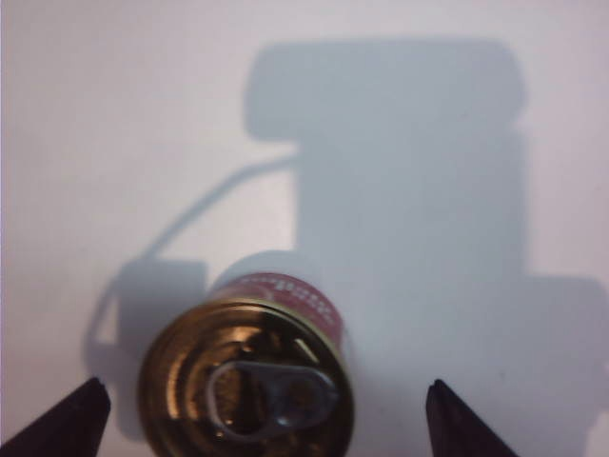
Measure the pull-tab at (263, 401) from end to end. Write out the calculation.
Physical size ~ 3.3 cm
Edges: (206, 401), (335, 401)
Size in pixels = 335 - 206 = 129 px
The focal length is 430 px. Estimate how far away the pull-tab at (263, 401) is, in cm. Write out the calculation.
Distance = focal length * physical size / size in pixels = 430 * 3.3 / 129 = 11.0 cm
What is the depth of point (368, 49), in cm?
13.5
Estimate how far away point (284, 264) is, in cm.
14.5
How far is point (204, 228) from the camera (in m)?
0.146
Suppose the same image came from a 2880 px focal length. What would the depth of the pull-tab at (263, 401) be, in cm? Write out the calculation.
Distance = focal length * physical size / size in pixels = 2880 * 3.3 / 129 = 73.7 cm
